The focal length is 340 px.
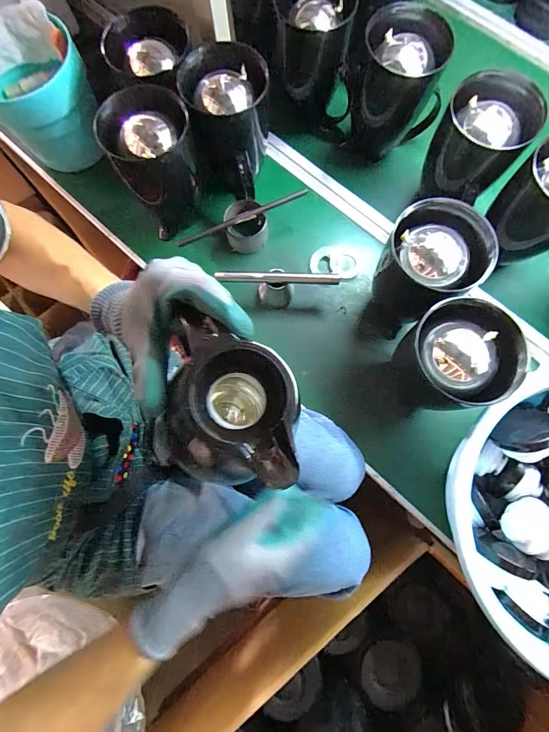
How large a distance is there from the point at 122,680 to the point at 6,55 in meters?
0.948

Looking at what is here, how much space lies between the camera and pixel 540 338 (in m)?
0.565

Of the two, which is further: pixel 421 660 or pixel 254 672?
pixel 421 660

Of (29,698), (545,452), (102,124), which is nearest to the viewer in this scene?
(29,698)

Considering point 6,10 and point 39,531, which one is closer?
point 39,531

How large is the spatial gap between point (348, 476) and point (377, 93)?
63.4 cm

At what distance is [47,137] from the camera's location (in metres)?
0.617

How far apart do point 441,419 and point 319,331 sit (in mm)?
245

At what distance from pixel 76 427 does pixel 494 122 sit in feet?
2.246

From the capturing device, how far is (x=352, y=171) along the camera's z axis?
0.696 metres

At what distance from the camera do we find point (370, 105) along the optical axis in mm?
611

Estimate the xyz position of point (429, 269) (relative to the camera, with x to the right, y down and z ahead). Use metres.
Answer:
(0.208, -0.129, 0.454)

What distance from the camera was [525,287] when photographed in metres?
0.629

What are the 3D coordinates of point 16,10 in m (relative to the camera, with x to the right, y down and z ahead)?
(-0.429, -0.590, 0.564)

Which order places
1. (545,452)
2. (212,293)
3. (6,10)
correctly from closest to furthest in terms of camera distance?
(212,293) → (545,452) → (6,10)

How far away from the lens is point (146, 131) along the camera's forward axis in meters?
0.504

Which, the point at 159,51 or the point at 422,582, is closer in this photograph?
the point at 159,51

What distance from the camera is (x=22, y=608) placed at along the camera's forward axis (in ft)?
1.578

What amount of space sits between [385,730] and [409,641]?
0.464ft

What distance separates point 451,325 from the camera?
0.424 metres

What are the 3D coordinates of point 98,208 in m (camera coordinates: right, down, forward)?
(-0.395, -0.355, 0.761)

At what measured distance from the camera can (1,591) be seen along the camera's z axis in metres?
0.262

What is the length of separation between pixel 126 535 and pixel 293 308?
436 millimetres
